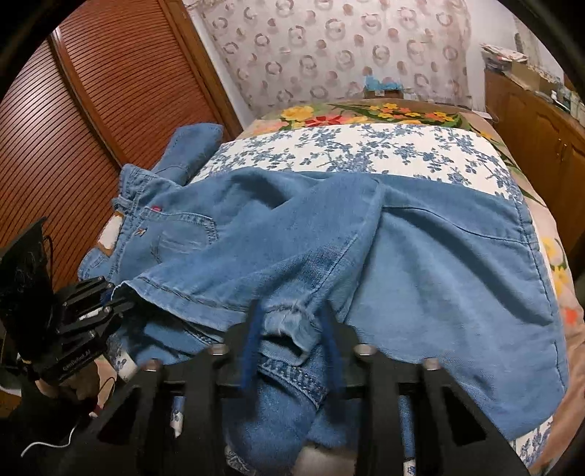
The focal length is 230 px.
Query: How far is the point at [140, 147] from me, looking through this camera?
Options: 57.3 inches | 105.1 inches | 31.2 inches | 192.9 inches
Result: 31.2 inches
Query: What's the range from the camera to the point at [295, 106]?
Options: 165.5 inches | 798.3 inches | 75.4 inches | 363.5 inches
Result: 75.4 inches
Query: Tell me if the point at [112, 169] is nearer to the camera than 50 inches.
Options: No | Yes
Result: Yes
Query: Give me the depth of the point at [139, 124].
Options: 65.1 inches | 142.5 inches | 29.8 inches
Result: 29.8 inches
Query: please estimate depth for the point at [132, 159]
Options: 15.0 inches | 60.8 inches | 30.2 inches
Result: 30.2 inches
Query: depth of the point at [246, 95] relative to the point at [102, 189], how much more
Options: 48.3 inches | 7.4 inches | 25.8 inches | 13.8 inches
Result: 48.3 inches
